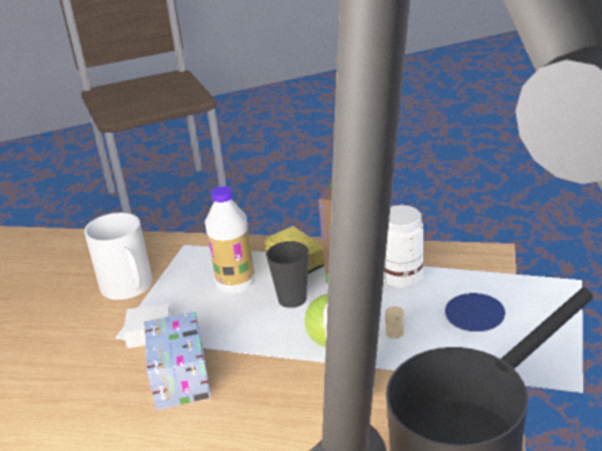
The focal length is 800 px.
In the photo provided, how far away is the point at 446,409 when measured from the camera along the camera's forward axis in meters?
1.055

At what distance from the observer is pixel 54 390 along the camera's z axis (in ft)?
3.834

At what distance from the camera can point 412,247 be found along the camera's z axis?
4.111 ft

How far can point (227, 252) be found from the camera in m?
1.286

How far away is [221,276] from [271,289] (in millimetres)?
84

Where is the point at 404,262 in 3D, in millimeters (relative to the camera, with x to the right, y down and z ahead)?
(164, 58, 1264)

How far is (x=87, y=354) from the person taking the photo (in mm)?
1231

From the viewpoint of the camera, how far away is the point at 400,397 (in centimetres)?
102.4

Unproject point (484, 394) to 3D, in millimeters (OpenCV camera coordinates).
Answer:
(241, 223, 1040)

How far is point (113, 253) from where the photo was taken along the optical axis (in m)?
1.296

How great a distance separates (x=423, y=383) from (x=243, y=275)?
0.393 m

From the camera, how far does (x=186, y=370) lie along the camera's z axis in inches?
42.87

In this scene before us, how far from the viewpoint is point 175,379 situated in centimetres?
109.3

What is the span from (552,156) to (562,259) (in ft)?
8.235

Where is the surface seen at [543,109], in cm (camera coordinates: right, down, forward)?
(12.1, -5.8, 39.4)

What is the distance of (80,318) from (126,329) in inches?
4.80
